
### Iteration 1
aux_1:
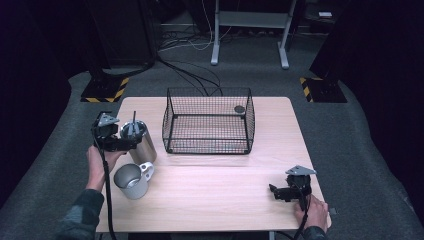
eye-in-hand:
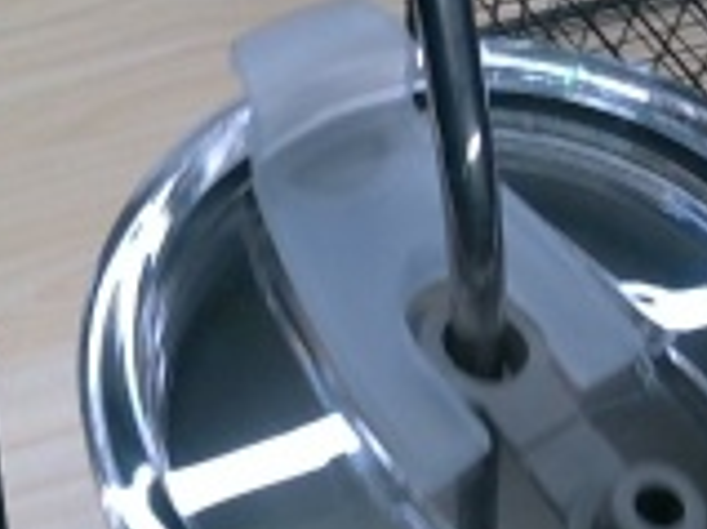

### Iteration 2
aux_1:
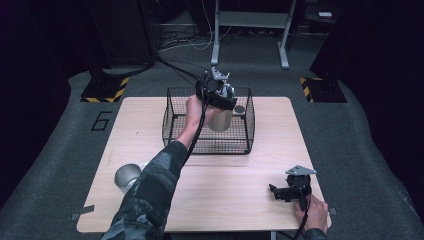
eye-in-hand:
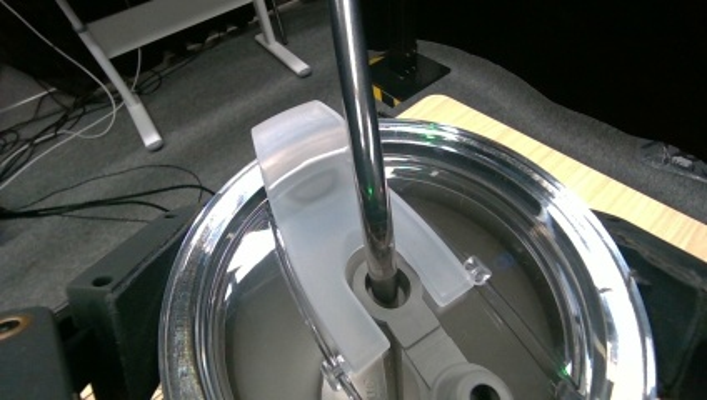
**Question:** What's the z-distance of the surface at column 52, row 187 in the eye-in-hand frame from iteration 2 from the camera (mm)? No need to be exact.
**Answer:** 1448

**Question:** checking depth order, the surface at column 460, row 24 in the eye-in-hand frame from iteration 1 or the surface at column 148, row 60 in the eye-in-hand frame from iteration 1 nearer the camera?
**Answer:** surface at column 460, row 24 in the eye-in-hand frame from iteration 1

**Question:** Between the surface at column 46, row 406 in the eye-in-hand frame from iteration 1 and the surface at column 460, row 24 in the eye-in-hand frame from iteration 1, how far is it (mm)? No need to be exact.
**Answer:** 228

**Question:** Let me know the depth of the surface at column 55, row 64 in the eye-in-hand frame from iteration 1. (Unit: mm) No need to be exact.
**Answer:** 370

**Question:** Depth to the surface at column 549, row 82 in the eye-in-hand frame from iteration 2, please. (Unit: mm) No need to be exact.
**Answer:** 1302

